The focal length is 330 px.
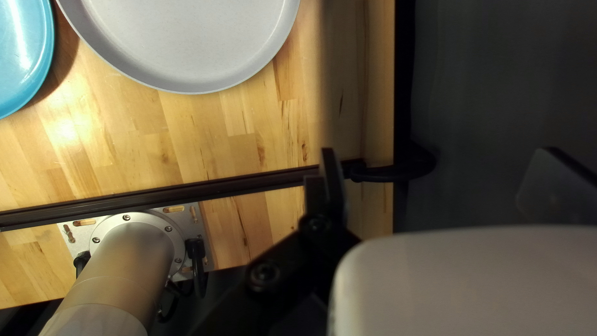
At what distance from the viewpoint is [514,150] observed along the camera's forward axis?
0.356m

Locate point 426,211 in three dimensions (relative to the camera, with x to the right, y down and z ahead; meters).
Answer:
(0.214, 0.073, 0.539)

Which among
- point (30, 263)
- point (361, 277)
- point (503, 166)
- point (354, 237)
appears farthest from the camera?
point (30, 263)

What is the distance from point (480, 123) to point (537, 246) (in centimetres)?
36.9

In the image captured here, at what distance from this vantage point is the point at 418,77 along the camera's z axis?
0.492 metres

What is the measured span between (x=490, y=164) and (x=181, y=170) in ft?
1.267

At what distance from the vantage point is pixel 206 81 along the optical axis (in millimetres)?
389

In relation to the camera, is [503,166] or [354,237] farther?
[503,166]

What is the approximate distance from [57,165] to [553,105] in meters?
0.553

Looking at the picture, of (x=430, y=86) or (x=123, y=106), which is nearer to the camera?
(x=123, y=106)

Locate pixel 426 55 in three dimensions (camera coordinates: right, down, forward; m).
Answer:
(0.185, -0.157, 0.466)

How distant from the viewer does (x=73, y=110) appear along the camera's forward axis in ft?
1.277

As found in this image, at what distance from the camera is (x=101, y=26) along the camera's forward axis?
35.5 centimetres

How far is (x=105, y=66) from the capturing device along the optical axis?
1.231 ft

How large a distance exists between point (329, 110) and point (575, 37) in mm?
247

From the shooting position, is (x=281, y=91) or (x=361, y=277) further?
(x=281, y=91)

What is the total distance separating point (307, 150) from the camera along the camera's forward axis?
0.447 m

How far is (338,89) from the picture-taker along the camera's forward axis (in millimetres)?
420

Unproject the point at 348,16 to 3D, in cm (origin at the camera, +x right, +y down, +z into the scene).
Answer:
(6.2, -17.7, 38.7)

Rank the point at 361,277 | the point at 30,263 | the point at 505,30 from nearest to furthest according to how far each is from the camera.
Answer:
the point at 361,277 → the point at 505,30 → the point at 30,263

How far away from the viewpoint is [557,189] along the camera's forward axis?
12.6 centimetres

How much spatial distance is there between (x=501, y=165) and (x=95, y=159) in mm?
490

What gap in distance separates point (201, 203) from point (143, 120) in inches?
5.13
